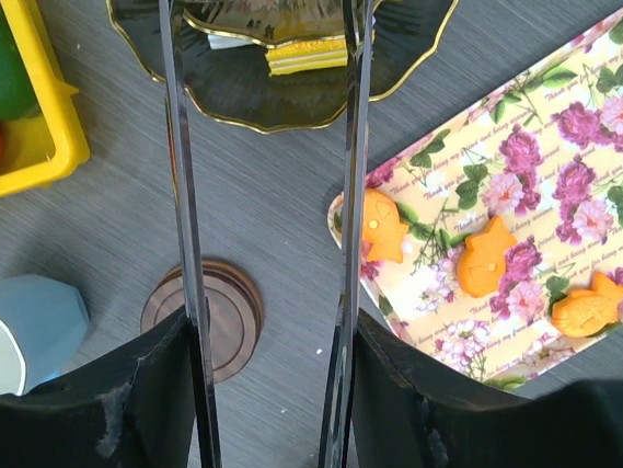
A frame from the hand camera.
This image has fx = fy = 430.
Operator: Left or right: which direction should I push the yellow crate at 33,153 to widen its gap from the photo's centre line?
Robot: left
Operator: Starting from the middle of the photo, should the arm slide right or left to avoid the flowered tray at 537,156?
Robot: left
